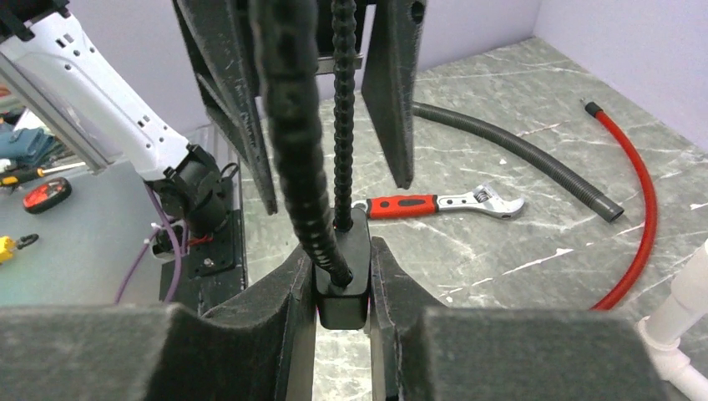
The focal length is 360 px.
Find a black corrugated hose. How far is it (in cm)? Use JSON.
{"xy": [438, 114], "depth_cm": 66.9}
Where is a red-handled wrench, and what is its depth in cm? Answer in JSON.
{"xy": [402, 206], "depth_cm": 54.4}
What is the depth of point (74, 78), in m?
0.382
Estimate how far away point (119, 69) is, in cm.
66.7
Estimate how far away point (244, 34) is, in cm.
14.5
